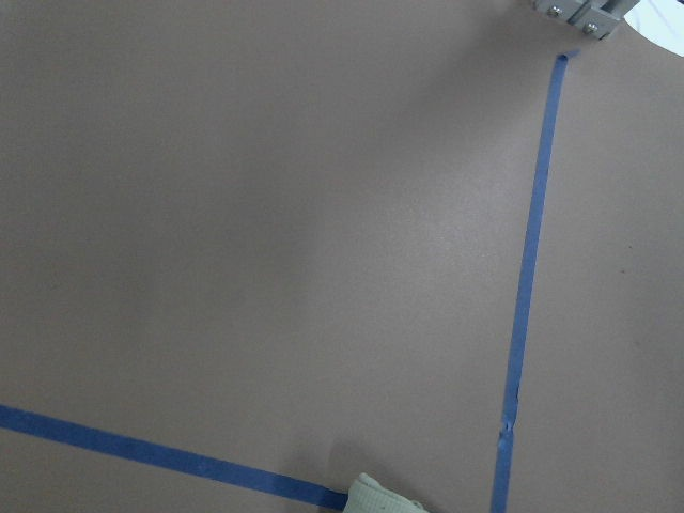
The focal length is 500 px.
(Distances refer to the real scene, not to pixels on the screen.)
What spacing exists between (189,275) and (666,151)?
0.365m

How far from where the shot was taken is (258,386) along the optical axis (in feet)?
0.863

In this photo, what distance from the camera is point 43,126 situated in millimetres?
271

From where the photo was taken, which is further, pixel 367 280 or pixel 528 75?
pixel 528 75

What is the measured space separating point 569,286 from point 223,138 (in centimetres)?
24.0

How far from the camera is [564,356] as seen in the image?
313 mm

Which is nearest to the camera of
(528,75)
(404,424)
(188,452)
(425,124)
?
(188,452)

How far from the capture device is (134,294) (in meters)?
0.260

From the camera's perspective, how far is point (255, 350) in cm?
26.8

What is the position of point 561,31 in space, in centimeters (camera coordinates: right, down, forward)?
(17.2, -17.9, 38.9)

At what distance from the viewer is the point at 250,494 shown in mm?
249

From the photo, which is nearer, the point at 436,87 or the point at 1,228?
the point at 1,228

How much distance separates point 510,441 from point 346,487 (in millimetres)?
100

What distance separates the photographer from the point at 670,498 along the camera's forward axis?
0.307 meters

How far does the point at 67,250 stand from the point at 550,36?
1.215ft

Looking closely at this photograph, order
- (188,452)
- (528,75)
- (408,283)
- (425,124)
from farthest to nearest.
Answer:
(528,75) > (425,124) > (408,283) > (188,452)

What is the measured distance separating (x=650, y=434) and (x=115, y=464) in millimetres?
315

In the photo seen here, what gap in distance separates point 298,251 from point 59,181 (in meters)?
0.134

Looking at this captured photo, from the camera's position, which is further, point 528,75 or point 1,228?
point 528,75

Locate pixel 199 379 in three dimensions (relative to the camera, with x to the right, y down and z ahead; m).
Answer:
(-0.074, 0.062, 0.257)

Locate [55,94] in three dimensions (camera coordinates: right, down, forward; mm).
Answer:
(-161, -92, 277)

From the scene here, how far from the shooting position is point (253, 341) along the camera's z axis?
0.881 feet

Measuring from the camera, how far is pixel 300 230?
29.2 centimetres
